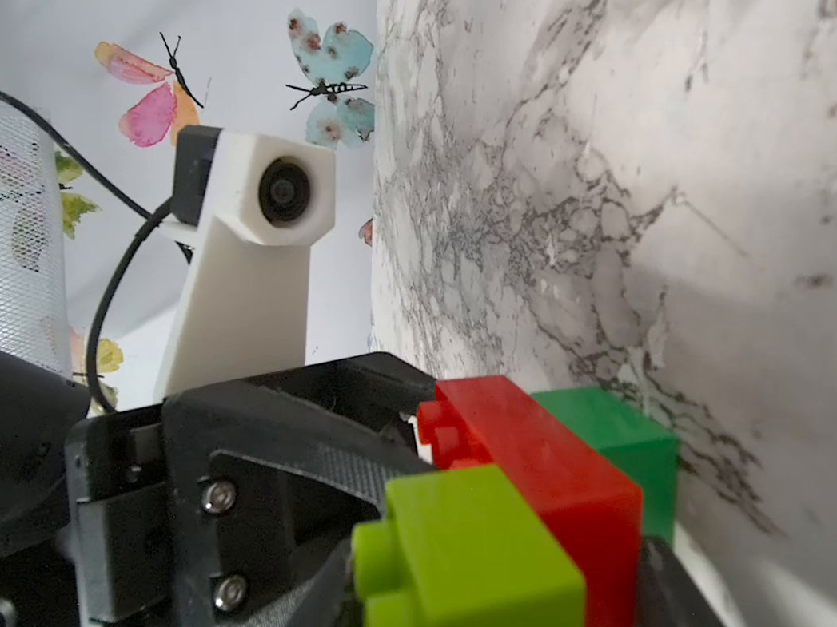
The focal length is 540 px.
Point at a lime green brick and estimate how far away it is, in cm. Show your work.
Pixel: (471, 588)
Opposite edges: (364, 607), (584, 607)
Apparent size = 584 - 364 = 220 px
Real size: about 2.7 cm
Depth = focal length * real size / apparent size = 540 * 2.7 / 220 = 6.6 cm
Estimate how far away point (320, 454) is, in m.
0.11
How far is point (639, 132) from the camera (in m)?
0.12
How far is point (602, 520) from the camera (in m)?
0.09
